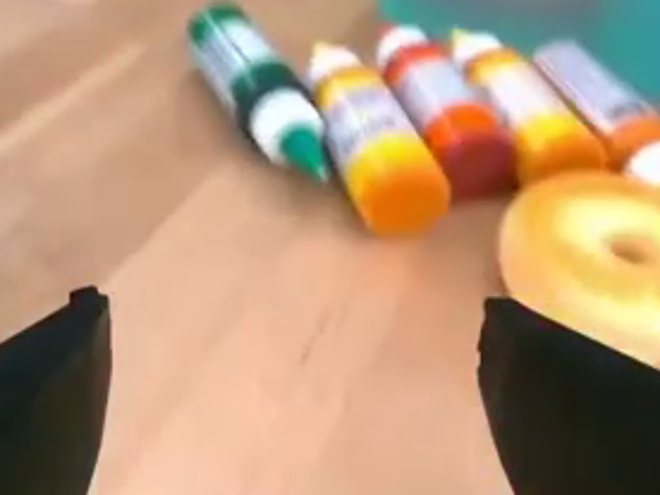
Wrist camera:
Seen from the camera, the surface at [276, 58] lies further off than the surface at [465, 438] by about 9 cm.
Relative to the camera, the surface at [639, 106] sits at a depth of 35 cm.
The estimated depth of the surface at [383, 307] from the camera is 29 cm.
Comparing the surface at [264, 111] with the surface at [340, 25], the object at greater depth is the surface at [340, 25].
